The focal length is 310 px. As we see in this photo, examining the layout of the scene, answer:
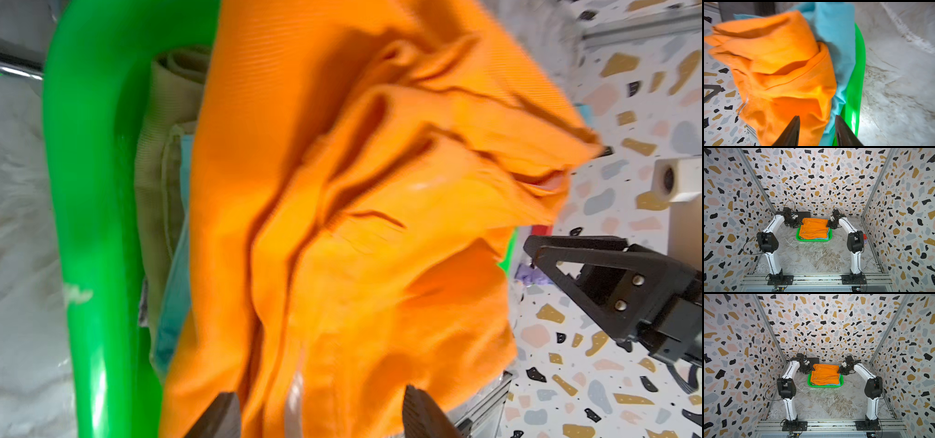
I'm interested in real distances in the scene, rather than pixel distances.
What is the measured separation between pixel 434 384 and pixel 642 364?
2.305 ft

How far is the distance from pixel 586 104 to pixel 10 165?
2.840ft

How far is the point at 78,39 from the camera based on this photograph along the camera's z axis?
0.090 m

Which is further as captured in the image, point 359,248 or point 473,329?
point 473,329

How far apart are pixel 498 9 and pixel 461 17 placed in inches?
15.01

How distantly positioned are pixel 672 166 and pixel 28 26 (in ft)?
1.382

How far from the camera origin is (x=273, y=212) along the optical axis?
107mm

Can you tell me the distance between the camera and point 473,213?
0.178 meters

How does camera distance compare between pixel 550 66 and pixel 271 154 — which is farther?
pixel 550 66

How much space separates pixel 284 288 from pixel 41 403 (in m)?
0.190

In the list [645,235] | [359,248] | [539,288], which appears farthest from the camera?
[539,288]

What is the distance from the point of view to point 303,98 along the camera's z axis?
0.102 m

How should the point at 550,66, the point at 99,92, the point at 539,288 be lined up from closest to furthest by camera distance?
the point at 99,92
the point at 550,66
the point at 539,288

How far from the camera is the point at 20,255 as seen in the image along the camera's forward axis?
153mm

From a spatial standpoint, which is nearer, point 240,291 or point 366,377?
point 240,291

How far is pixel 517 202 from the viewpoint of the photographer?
7.18 inches

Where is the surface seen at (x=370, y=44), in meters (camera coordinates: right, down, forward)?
(0.006, -0.055, 0.106)

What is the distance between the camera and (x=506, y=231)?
9.05 inches

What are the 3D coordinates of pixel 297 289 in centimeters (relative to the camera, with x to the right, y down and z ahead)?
(-2.2, 2.7, 12.3)

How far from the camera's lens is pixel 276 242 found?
0.112 metres

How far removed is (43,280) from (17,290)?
0.011 metres

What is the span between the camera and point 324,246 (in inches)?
4.85

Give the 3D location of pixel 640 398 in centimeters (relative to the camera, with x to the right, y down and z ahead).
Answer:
(57.6, 33.7, 66.9)
